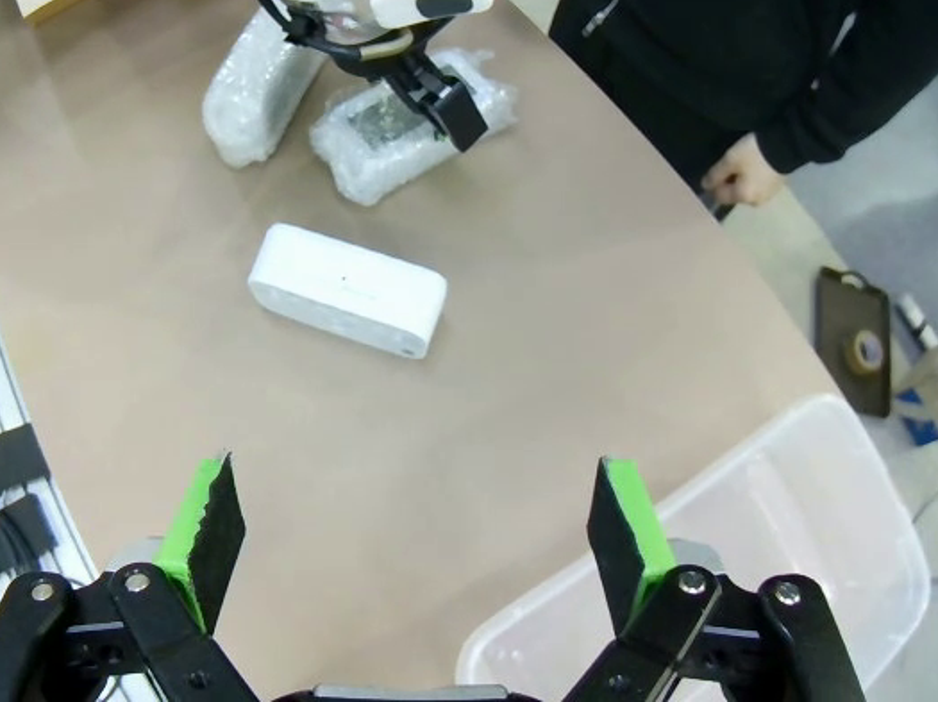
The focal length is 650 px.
Query: How long would the white clock be if I held it up to a ruler (cm)? Round it. Reply in plain English.
Result: About 13 centimetres, I think.
